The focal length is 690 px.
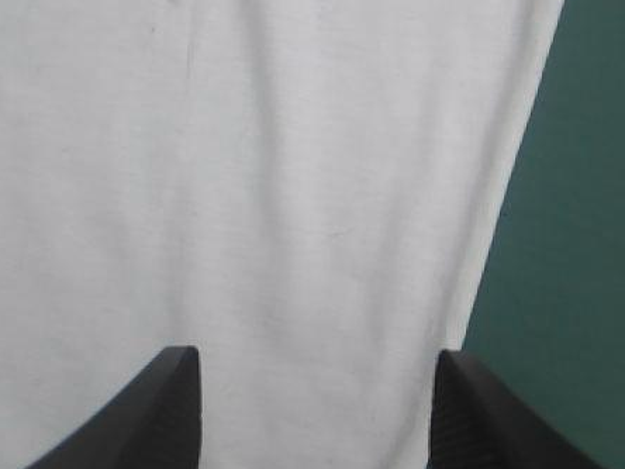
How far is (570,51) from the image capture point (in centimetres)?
25.8

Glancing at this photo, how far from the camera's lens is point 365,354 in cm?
24.9

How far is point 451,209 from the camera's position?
0.828ft

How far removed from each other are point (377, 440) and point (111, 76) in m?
0.170

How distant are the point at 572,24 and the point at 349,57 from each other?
83 mm

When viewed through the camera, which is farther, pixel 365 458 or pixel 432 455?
pixel 365 458

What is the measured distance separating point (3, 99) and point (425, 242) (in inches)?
6.82

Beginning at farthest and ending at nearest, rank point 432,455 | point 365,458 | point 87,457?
point 365,458, point 432,455, point 87,457

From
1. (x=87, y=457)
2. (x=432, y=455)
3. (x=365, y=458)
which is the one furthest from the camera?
(x=365, y=458)

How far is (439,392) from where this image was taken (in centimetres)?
11.4

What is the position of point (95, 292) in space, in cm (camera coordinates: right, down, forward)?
(-8.1, 2.1, 25.9)

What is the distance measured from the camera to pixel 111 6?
10.85 inches

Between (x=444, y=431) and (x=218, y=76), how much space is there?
0.189 metres

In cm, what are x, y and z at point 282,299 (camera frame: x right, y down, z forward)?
(-1.1, 2.3, 25.2)

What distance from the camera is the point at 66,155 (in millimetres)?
268

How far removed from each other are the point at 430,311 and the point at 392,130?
68mm

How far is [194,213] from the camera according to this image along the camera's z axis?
260mm

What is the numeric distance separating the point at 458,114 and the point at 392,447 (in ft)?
0.400

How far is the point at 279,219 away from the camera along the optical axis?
257 mm

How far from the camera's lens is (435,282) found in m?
0.249

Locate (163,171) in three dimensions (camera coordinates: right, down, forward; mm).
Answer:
(-56, -24, 263)
